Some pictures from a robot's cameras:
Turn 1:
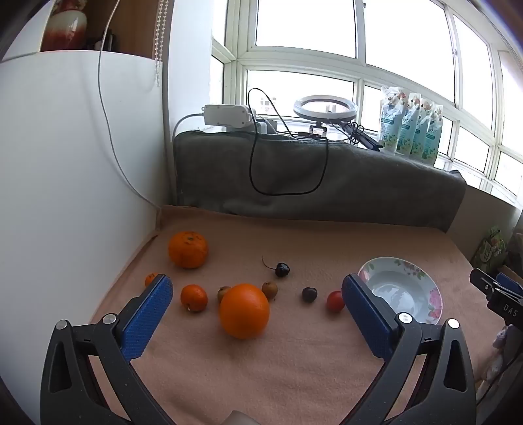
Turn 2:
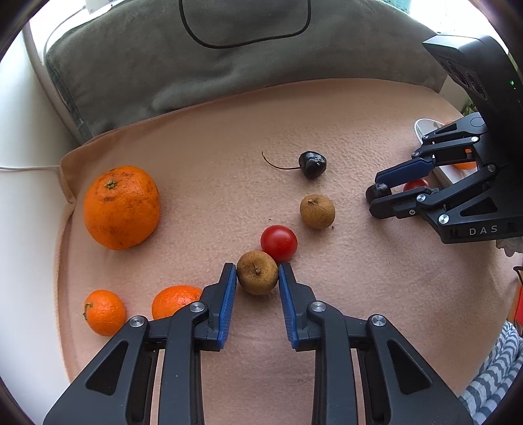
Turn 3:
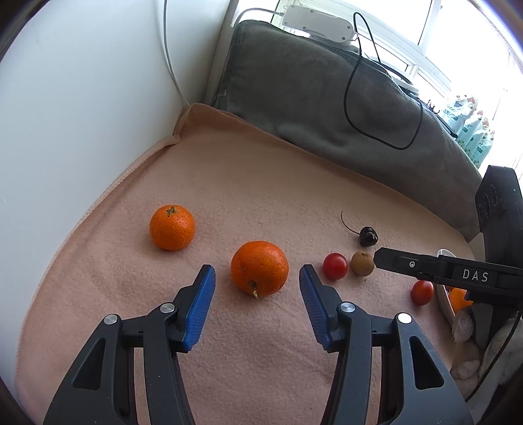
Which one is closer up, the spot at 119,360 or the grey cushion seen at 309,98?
spot at 119,360
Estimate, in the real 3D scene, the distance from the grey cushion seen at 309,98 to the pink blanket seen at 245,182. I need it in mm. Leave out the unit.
178
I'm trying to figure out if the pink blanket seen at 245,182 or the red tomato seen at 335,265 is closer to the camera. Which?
red tomato
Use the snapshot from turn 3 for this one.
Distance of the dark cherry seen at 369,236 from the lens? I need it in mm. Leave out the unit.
212
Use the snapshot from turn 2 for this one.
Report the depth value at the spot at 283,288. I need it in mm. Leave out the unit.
98
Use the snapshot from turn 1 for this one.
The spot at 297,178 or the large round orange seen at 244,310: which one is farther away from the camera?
spot at 297,178
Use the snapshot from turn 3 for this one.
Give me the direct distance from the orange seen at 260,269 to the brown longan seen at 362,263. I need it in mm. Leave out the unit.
116
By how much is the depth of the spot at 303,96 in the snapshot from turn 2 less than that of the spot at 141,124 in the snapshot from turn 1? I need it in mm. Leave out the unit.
73
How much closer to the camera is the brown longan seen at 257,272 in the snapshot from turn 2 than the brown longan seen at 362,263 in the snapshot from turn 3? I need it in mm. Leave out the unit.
65
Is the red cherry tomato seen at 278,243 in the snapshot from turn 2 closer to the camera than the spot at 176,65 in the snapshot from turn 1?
Yes
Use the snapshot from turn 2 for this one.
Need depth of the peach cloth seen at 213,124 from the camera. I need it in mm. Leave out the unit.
216
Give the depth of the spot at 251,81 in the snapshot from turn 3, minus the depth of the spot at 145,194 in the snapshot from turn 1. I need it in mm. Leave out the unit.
-103
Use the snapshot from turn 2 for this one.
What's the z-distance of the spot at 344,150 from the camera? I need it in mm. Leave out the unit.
188
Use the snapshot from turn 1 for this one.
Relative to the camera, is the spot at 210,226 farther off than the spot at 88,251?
Yes
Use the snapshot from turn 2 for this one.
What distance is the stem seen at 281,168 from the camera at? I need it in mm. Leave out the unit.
178
